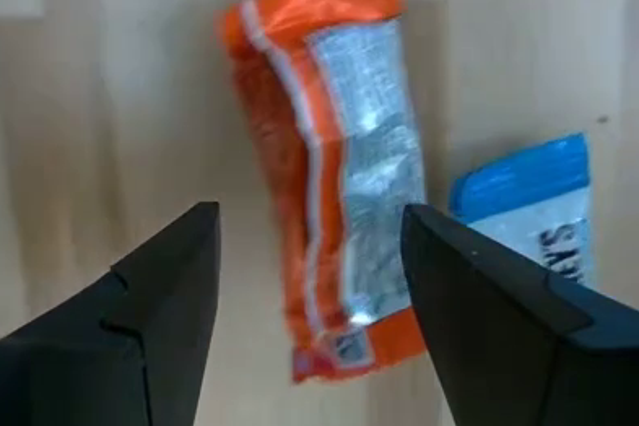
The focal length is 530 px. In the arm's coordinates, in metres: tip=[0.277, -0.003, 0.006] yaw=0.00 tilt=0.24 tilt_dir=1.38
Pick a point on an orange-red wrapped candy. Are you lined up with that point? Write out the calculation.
Orange-red wrapped candy: at (327, 179)
Going straight down, the gripper lands at: (326, 232)
Offset right in the image ≈ 0.000 m
Offset up in the image ≈ 0.012 m
Image right, in the arm's axes = (cos(yaw), sin(yaw)) = (cos(0.00), sin(0.00)) = (1.000, 0.000)
Image up, in the arm's axes = (-sin(yaw), cos(yaw)) = (0.000, 1.000)
Move = offset right × image right + offset up × image up = 0.000 × (1.000, 0.000) + 0.012 × (0.000, 1.000) = (0.000, 0.012) m
Goal = tip + move = (0.277, -0.003) + (0.000, 0.012) = (0.277, 0.009) m
Distance to move = √(0.000² + 0.012²) = 0.012 m
Lined up (within 0.02 m)? 0.012 < 0.02, so yes
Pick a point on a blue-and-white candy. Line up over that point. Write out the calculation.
Blue-and-white candy: at (530, 220)
Going straight down, the gripper lands at: (326, 232)
Offset right in the image ≈ 0.046 m
Offset up in the image ≈ 0.001 m
Image right, in the arm's axes = (cos(yaw), sin(yaw)) = (cos(0.00), sin(0.00)) = (1.000, 0.000)
Image up, in the arm's axes = (-sin(yaw), cos(yaw)) = (0.000, 1.000)
Move = offset right × image right + offset up × image up = 0.046 × (1.000, 0.000) + 0.001 × (0.000, 1.000) = (0.046, 0.001) m
Goal = tip + move = (0.277, -0.003) + (0.046, 0.001) = (0.323, -0.002) m
Distance to move = √(0.046² + 0.001²) = 0.046 m
Lined up before moving (within 0.02 m)? 0.046 ≥ 0.02, so no
